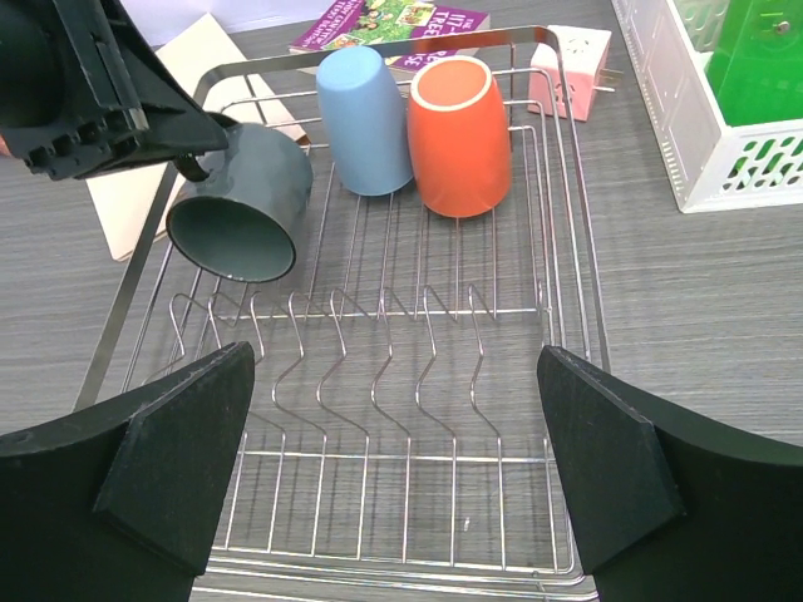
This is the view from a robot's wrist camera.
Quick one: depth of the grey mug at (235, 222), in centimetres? About 37.1 centimetres.
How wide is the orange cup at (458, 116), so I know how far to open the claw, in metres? 0.072 metres, roughly.
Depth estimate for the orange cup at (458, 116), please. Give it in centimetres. 33.1 centimetres.
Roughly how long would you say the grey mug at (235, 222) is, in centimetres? Around 11.4 centimetres long.
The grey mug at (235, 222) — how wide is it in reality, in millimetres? About 71 millimetres.
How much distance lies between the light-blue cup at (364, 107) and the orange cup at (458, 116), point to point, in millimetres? It's about 80 millimetres.
